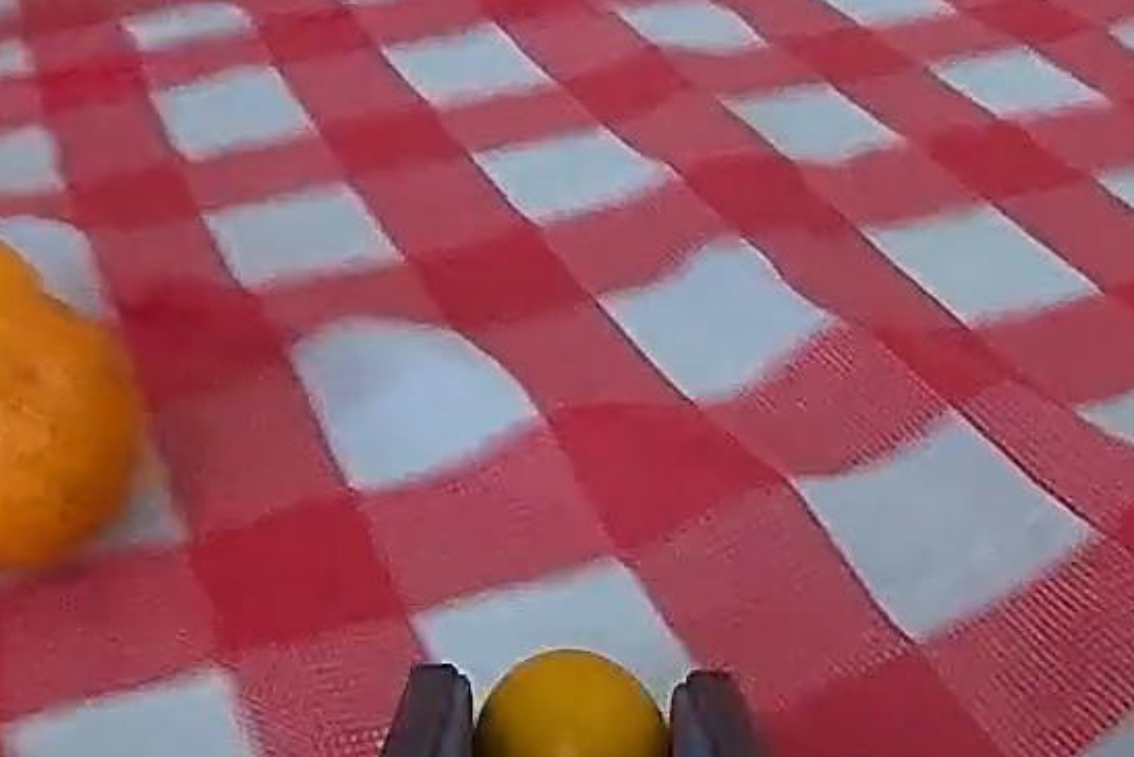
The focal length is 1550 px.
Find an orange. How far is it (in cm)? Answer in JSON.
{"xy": [5, 424], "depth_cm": 19.0}
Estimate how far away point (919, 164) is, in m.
0.303
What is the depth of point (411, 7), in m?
0.382
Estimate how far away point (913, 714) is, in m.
0.179
